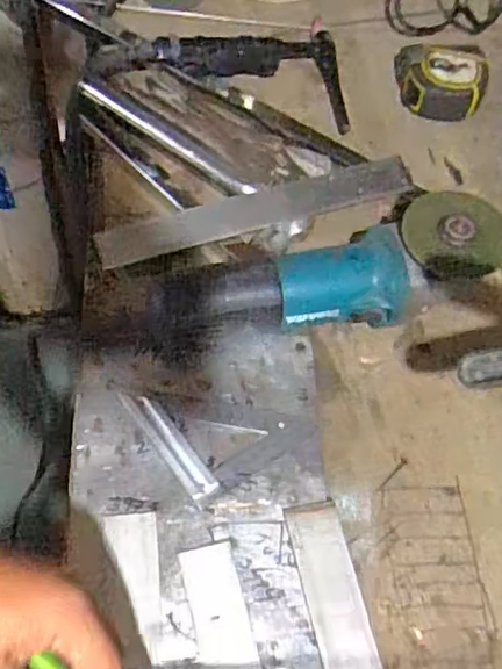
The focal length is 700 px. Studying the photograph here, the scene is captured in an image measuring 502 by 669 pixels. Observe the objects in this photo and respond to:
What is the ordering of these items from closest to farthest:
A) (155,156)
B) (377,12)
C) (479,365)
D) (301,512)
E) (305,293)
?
(479,365), (301,512), (305,293), (155,156), (377,12)

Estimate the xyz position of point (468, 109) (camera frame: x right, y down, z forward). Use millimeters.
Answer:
(222, -228, 748)

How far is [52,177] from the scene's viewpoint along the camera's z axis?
1.13m

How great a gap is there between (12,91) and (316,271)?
655mm

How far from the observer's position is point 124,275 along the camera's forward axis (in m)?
0.60

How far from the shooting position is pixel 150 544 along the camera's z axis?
1.617 ft

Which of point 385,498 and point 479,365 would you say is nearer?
point 479,365

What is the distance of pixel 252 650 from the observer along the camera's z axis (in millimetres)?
463

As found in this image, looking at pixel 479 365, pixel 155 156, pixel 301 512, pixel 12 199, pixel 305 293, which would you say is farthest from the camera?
pixel 12 199

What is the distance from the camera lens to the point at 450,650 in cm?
47.7

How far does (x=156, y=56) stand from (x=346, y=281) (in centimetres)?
33.1

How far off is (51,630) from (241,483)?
22.1 centimetres

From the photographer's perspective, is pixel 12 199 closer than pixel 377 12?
No

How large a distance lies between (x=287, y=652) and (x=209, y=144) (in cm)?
46.1

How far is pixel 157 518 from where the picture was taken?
502mm

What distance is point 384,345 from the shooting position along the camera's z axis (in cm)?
60.5

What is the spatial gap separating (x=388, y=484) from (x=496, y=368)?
0.14 m

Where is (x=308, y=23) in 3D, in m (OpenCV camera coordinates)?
(0.063, -0.346, 0.819)

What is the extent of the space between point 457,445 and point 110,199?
39.8 cm

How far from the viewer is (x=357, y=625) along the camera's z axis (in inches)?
18.49

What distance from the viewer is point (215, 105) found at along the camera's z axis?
2.377 ft

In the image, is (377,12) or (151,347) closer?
(151,347)

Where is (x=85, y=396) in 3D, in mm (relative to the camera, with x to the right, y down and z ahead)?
(-136, 51, 562)
